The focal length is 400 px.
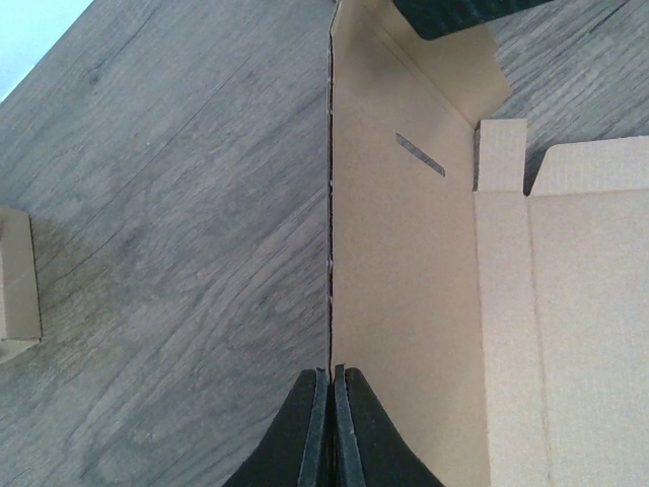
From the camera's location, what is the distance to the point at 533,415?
201 mm

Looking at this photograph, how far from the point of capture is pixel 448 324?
177mm

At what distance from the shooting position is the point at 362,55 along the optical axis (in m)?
0.137

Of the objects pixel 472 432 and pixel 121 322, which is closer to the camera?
pixel 472 432

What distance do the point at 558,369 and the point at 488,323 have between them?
0.040 meters

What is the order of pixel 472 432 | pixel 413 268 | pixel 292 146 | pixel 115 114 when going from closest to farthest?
pixel 413 268 → pixel 472 432 → pixel 292 146 → pixel 115 114

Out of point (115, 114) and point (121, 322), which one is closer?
point (121, 322)

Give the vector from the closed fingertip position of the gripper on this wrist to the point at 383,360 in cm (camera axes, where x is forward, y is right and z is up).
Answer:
(3.3, 1.7, -0.2)

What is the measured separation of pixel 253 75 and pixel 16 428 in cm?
37.2

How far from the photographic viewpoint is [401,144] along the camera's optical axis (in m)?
0.156

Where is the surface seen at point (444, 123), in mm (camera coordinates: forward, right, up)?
(198, 58, 62)

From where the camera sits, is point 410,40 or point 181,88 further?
point 181,88

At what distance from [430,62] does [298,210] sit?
0.145m

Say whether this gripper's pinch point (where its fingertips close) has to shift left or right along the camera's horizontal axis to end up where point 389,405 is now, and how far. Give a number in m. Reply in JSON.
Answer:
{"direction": "right", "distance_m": 0.019}

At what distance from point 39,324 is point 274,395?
25.0 cm

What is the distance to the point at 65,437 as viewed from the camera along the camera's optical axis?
32.7cm

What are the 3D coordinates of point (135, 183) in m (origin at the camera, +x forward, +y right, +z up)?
(0.355, -0.173, 0.057)

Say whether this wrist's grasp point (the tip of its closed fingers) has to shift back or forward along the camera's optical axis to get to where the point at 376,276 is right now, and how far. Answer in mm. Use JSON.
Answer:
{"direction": "forward", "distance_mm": 36}

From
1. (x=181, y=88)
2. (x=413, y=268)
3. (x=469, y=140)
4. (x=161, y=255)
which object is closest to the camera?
(x=413, y=268)

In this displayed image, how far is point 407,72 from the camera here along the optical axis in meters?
0.163

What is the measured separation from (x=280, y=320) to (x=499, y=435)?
0.150 metres

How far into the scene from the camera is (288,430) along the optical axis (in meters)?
0.063

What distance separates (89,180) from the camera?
37.8 centimetres

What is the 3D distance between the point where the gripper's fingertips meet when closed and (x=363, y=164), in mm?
73

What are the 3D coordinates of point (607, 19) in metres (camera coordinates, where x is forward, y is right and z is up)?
(0.238, 0.169, 0.137)

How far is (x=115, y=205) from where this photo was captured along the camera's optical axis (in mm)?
359

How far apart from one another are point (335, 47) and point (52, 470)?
0.394 meters
